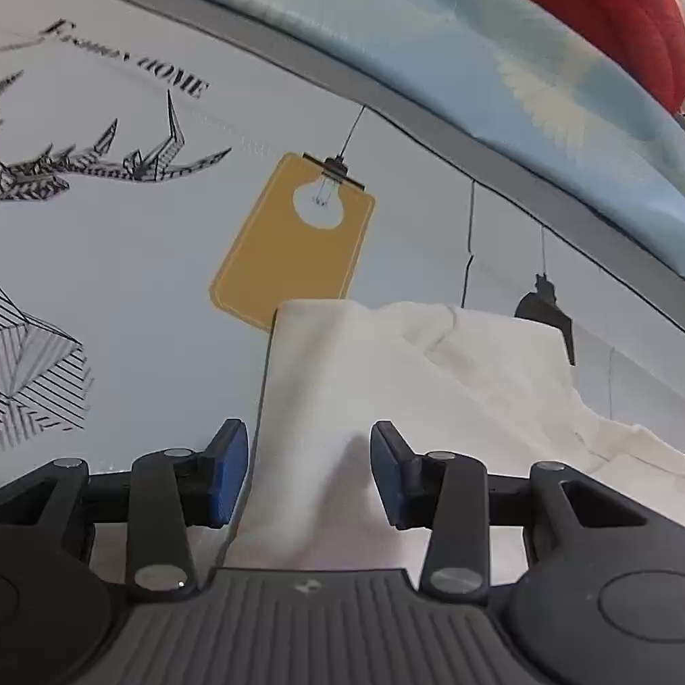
To move the small white garment at [477, 384] to the centre of the picture, should it be slid right or left?

Left

Is the small white garment at [477, 384] closer to the left or right edge of the photo?

Right

